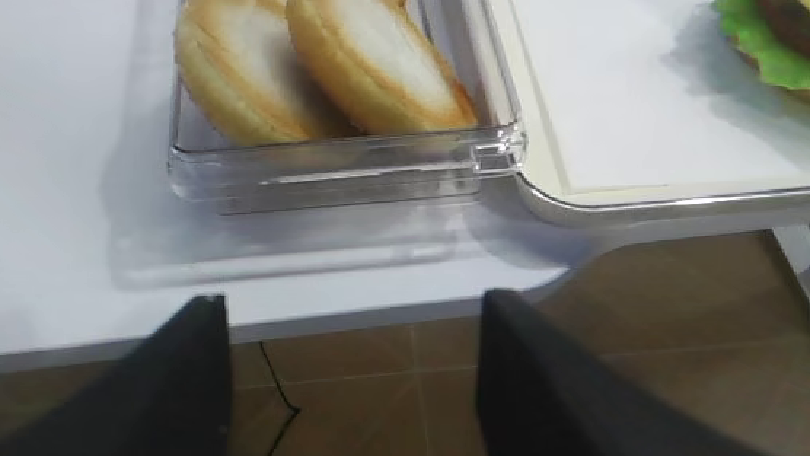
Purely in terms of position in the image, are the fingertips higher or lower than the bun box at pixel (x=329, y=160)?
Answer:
lower
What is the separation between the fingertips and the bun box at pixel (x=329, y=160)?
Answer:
148 mm
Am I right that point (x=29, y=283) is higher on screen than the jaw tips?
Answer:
yes
